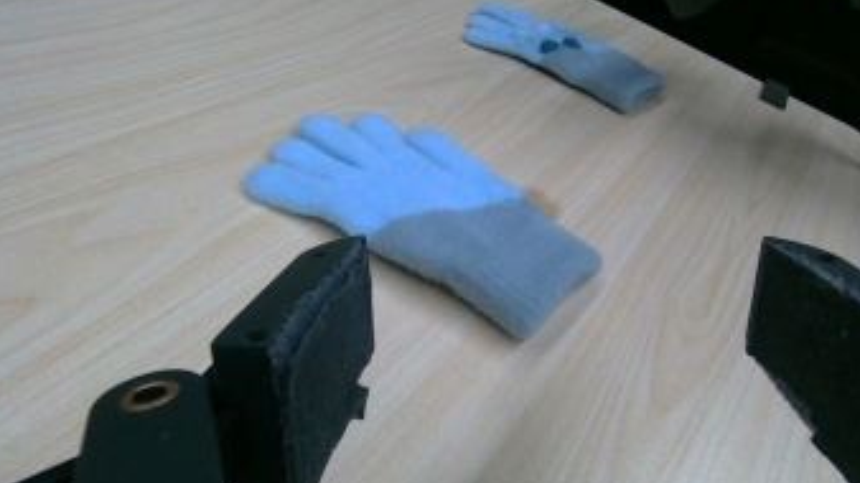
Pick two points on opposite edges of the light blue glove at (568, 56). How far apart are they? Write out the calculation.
True size ≈ 13.3 cm
Edge pixels: (474, 14), (655, 95)
Size in the image = sqrt((655 - 474)^2 + (95 - 14)^2) = 198 px
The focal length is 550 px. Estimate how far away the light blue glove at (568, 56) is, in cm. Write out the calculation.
Distance = focal length * true size / size in the image = 550 * 13.3 / 198 = 36.9 cm
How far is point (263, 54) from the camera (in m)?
0.28
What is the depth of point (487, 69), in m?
0.33
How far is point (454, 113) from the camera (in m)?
0.29
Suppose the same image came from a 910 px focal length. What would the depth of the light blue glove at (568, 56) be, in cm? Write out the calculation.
Distance = focal length * true size / size in the image = 910 * 13.3 / 198 = 61.1 cm
